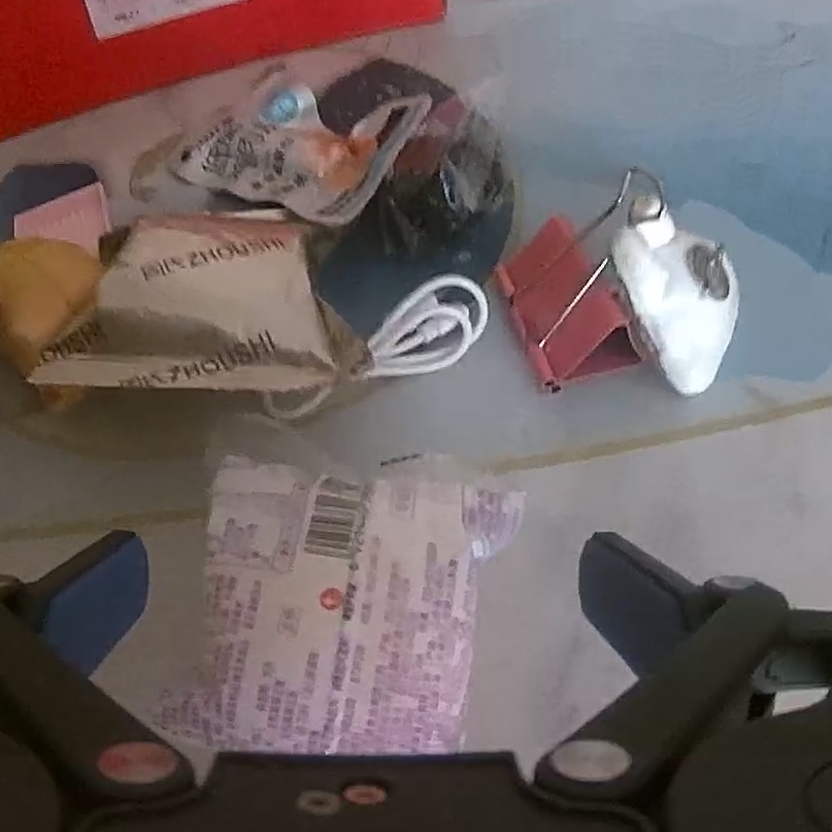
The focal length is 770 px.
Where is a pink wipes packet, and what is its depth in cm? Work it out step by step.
Location: (343, 618)
Endpoints: (205, 584), (473, 642)
Size in the image = √((473 - 205)² + (642 - 584)²) = 274 px
Physical size ≈ 5.8 cm
Distance from the camera = focal length × physical size / size in the image = 770 × 5.8 / 274 = 16.3 cm
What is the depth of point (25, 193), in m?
0.335
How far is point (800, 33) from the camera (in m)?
0.355
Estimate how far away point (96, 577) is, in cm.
10.9
